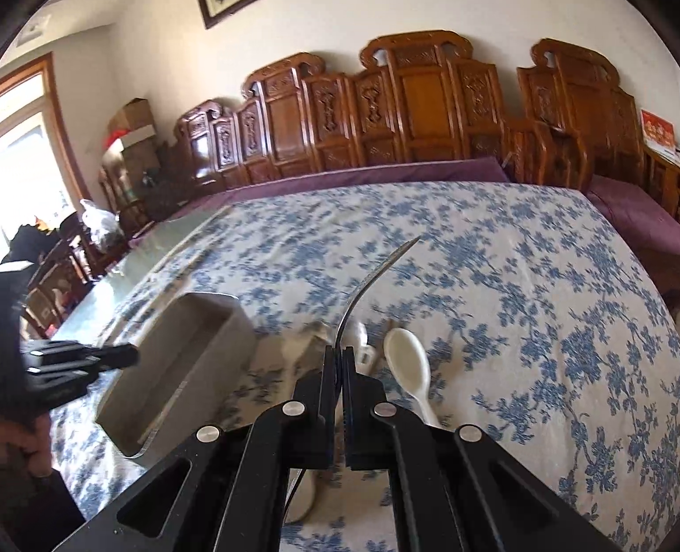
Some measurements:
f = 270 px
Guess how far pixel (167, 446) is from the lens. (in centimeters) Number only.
16.3
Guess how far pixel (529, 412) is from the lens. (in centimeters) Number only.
15.8
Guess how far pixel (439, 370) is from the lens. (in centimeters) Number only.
21.7
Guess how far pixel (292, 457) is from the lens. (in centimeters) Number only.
6.4
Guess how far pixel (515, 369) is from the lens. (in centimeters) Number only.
19.3
